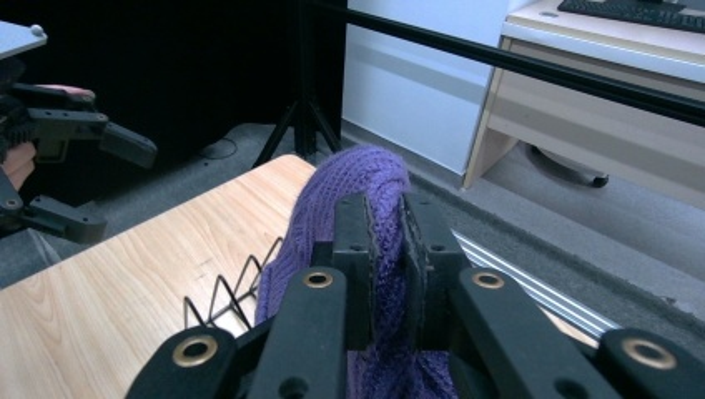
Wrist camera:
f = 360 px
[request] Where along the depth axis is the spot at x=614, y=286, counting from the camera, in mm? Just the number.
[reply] 1233
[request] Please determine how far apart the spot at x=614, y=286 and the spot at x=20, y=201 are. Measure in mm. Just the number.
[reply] 1532
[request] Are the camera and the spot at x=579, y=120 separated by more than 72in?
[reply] no
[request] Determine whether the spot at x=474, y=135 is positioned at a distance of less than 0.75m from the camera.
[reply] no
